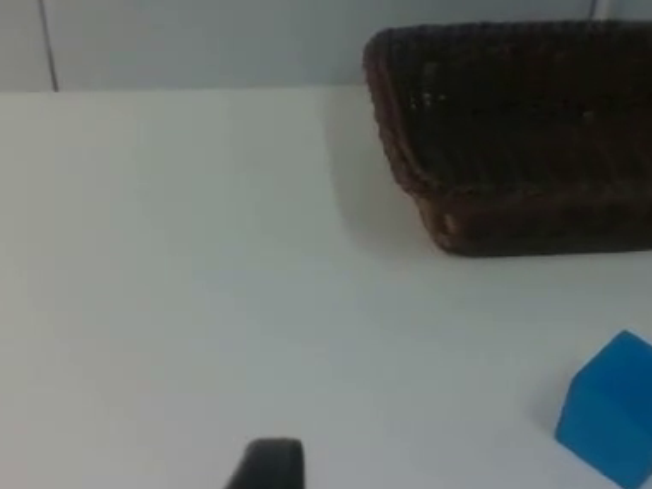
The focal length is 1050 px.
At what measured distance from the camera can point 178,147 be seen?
0.73 metres

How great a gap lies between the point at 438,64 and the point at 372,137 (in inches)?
2.77

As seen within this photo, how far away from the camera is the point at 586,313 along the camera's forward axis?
2.058ft

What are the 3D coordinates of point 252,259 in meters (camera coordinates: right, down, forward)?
(-0.046, 0.009, 0.652)

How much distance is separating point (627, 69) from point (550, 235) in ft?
0.58

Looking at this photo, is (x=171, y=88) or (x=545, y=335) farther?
(x=171, y=88)

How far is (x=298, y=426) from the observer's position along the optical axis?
21.94 inches

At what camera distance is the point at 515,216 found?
0.62 metres

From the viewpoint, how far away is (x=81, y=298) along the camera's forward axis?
2.038 ft

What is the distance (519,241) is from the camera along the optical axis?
2.123 feet

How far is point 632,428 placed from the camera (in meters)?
0.51

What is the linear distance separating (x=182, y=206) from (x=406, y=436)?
0.23 metres

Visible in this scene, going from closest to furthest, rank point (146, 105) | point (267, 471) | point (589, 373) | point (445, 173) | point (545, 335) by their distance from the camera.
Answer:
point (267, 471)
point (589, 373)
point (545, 335)
point (445, 173)
point (146, 105)

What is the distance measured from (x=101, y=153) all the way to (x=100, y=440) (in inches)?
9.69

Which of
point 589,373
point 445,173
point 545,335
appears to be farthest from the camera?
point 445,173

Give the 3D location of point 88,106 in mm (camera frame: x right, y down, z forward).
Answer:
(-173, -100, 764)

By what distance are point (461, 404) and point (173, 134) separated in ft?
0.99

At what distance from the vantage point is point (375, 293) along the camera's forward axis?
0.63 meters

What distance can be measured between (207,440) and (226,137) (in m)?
0.27

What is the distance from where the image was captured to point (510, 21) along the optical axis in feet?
2.54

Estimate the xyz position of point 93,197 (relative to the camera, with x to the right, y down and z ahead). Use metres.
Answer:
(-0.152, -0.031, 0.689)

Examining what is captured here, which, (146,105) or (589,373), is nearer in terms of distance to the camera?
(589,373)
